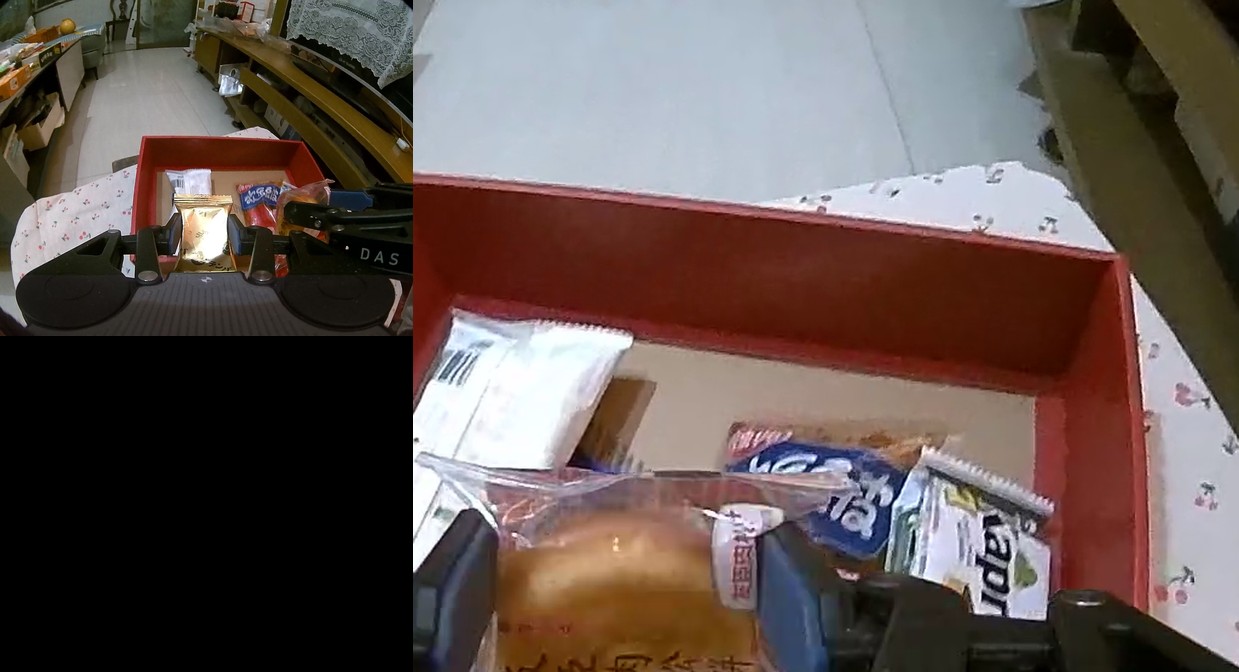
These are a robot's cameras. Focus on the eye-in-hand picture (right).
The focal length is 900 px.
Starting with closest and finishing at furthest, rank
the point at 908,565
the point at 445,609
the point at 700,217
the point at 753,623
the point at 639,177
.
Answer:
the point at 445,609 < the point at 753,623 < the point at 908,565 < the point at 700,217 < the point at 639,177

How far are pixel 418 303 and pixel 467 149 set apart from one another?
628 millimetres

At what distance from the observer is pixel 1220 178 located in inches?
25.92

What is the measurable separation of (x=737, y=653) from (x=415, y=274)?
0.28 meters

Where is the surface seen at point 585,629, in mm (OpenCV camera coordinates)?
(-34, 43, 123)

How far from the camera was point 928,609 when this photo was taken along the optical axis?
0.10m

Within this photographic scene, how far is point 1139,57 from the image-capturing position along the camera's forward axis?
767 mm

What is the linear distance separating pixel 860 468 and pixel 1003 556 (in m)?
0.06

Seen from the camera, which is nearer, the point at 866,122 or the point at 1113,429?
the point at 1113,429

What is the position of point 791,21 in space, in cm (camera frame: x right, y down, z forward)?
(-3.3, -39.5, 109.2)

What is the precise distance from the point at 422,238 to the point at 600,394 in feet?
0.36

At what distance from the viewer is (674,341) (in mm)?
360

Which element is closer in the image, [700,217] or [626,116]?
[700,217]

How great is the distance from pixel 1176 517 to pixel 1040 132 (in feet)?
2.26

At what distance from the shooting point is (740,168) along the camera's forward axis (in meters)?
0.89

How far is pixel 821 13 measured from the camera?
110.3 cm

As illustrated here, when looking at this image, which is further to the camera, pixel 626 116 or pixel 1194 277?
pixel 626 116

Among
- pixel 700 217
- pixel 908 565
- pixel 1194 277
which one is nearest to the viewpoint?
pixel 908 565

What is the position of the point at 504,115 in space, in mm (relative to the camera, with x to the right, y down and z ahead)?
(-355, -250, 947)

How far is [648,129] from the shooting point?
93.3 cm

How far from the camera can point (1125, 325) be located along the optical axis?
28.6 cm

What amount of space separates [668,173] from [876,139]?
0.723 feet

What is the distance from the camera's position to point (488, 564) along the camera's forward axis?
0.12 m
